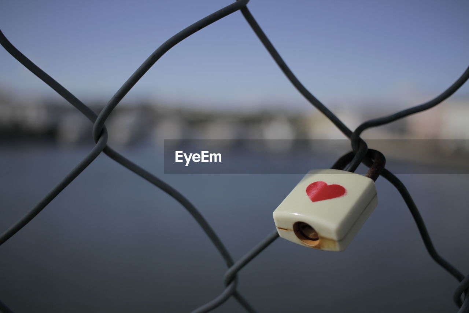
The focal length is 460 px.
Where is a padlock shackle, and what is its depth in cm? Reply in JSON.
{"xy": [370, 155], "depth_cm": 14.5}
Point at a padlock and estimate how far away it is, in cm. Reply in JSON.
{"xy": [329, 206], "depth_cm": 11.9}
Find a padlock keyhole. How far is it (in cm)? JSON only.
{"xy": [306, 233], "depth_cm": 12.5}
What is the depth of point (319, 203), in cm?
12.0
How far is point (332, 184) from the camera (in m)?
0.125
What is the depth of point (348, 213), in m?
0.117
